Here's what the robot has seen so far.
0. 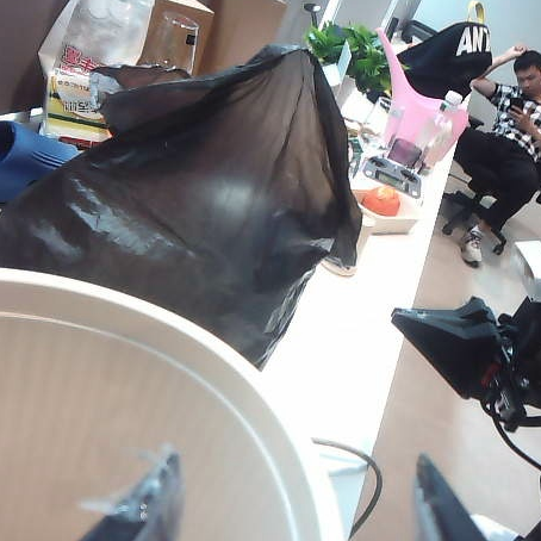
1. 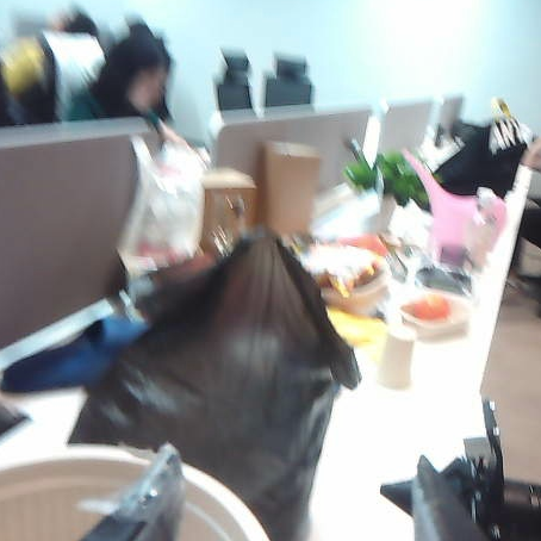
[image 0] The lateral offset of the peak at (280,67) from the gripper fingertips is 3.8 centimeters to the left.
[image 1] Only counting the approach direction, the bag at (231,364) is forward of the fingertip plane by 31.0 centimeters.
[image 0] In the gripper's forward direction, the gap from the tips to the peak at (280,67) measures 30.5 centimeters.
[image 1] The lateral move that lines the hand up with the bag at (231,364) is 9.8 centimeters to the left.
